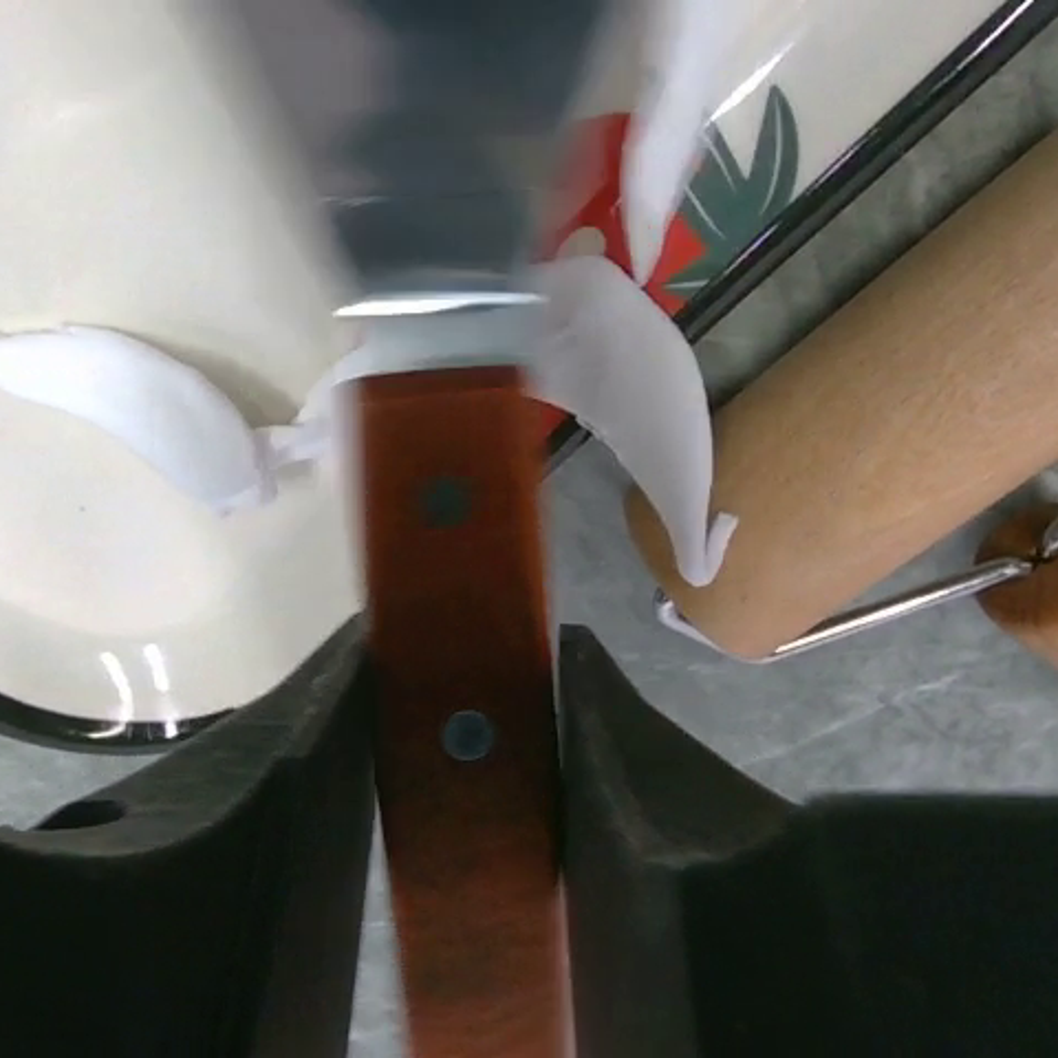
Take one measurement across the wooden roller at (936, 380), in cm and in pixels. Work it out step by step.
Actual span ≈ 3.8 cm
Edges: (868, 286), (1013, 486)
Span in pixels = √((1013 - 868)² + (486 - 286)²) = 247 px
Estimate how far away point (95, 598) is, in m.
0.186
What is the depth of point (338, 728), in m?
0.100
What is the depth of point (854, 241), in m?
0.160
